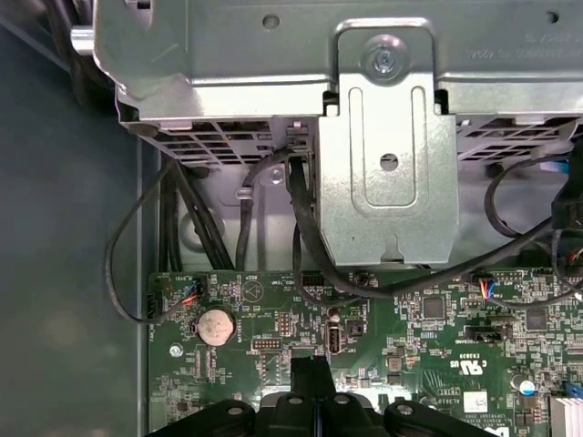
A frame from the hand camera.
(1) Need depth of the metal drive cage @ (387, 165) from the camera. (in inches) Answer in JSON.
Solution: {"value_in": 5.0}
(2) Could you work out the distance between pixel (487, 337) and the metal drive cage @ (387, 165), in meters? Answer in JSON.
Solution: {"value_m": 0.133}
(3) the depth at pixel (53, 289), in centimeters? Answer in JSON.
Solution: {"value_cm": 13.2}
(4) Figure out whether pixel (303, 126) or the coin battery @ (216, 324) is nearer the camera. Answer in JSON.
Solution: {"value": "pixel (303, 126)"}
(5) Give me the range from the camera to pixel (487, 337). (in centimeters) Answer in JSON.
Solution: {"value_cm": 19.9}
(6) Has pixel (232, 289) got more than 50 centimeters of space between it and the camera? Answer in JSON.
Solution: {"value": false}
